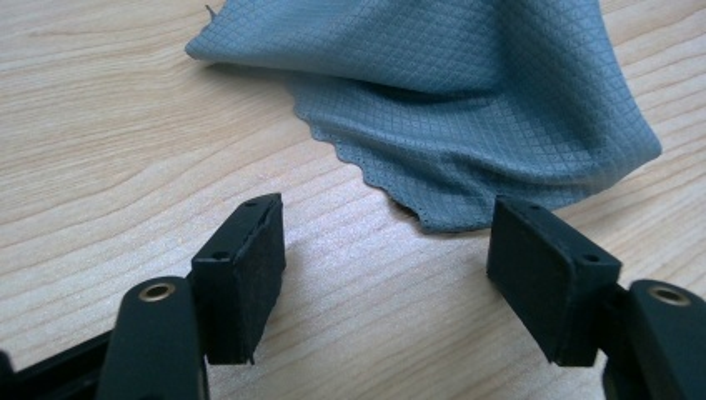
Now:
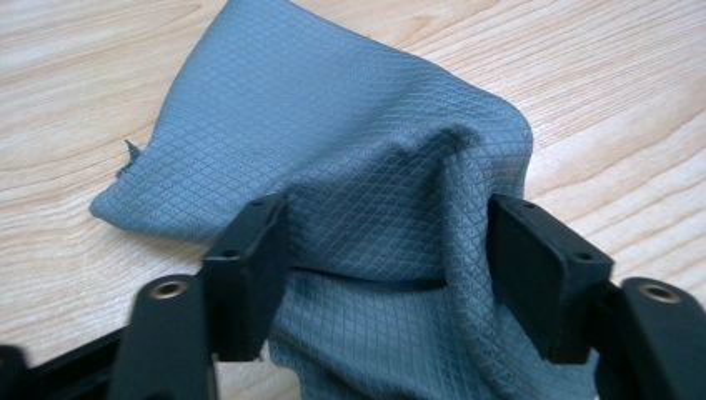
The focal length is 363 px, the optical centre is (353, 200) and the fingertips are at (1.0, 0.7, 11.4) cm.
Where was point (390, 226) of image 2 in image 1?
[446, 38]
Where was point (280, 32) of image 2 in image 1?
out of view
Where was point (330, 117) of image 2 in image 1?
out of view
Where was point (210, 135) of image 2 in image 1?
out of view
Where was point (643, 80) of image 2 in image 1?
out of view
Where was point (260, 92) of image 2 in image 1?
out of view
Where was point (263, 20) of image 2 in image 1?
out of view
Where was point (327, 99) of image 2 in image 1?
out of view
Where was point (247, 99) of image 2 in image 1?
out of view
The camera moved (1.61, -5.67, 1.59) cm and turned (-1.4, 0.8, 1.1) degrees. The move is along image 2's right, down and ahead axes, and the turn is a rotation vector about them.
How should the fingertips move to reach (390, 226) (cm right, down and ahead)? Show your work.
Same point in image 1: (446, 38)
Lens distortion: small
Without the rotation = (446, 38) rotated by (1.4, -0.8, -1.1) degrees = (438, 26)
Shift in y = 26 - 226 = -200 px
Pixels from centre = 26 - 200 = -174 px
Depth = (focal length × move down - pixels from centre × move ahead) / shift = (363 × (-5.67) - (-174) × 1.59) / (-200) = (-2058.21 - (-276.66)) / (-200) = -1781.55 / (-200) = 8.9 cm
Right of the camera = (x - centre x) × depth / focal length = (390 - 353) × 8.9 / 363 = 0.9 cm
Down from the camera = (y - centre y) × depth / focal length = (226 - 200) × 8.9 / 363 = 0.6 cm
From the fingertips = (right, down, depth) - fingertips = (0.9, 0.6, 8.9) - (1.0, 0.7, 11.4) = (-0.1, -0.1, -2.5) cm
Is that point where the fingertips would close? yes
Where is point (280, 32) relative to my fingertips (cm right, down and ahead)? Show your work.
Same point in image 1: out of view, so can't triangulate
Estimated depth ≈ 15.3 cm
Right of the camera = (x - centre x) × depth / focal length = (280 - 353) × 15.3 / 363 = -3.1 cm
Down from the camera = (y - centre y) × depth / focal length = (32 - 200) × 15.3 / 363 = -7.1 cm
From the fingertips = (right, down, depth) - fingertips = (-3.1, -7.1, 15.3) - (1.0, 0.7, 11.4) = (-4.1, -7.8, 3.9) cm
Is that point where the fingertips would close? no
